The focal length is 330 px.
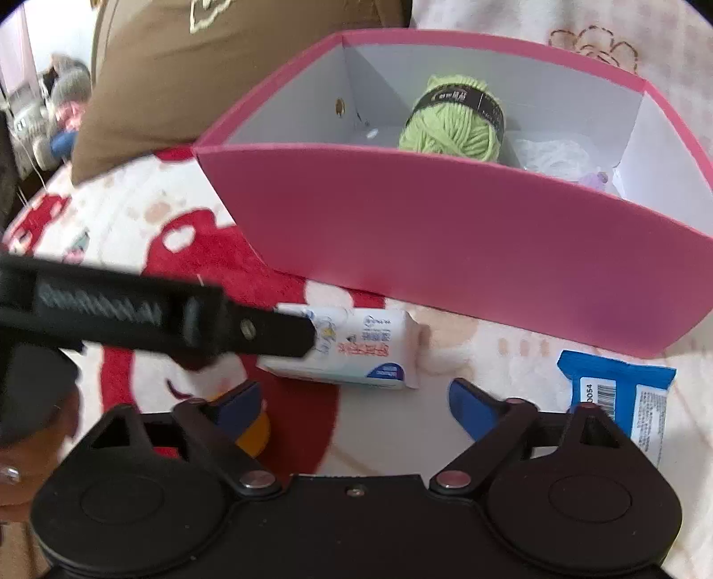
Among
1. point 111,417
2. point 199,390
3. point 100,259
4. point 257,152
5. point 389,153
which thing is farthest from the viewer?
point 100,259

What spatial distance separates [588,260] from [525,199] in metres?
0.043

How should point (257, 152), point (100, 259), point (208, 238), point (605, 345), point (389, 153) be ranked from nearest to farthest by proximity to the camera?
point (389, 153)
point (257, 152)
point (605, 345)
point (208, 238)
point (100, 259)

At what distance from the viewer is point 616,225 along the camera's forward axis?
3.63 inches

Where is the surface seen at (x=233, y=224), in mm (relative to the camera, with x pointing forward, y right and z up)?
(272, -106, 75)

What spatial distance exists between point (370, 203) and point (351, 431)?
4.62 inches

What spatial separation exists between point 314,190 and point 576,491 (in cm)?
14.6

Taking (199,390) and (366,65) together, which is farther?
(366,65)

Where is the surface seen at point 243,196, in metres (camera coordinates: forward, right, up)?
(0.166, -0.060, 0.062)

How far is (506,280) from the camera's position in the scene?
149 millimetres

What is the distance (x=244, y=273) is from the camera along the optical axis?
0.786 ft

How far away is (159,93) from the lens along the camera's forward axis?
33.5 cm

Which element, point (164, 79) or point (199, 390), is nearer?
point (199, 390)

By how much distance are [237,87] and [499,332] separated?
38.4 centimetres

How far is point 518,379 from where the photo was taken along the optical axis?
0.168 meters

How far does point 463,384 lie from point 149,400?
204 mm

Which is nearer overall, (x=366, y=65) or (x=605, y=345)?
(x=605, y=345)

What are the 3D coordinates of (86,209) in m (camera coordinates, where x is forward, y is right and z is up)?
(0.383, -0.427, 0.159)

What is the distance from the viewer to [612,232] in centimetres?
9.6

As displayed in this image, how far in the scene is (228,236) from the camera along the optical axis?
265 mm

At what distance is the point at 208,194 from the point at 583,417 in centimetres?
35.4

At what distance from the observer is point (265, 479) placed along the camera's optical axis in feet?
0.185

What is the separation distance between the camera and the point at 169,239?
28.4 centimetres
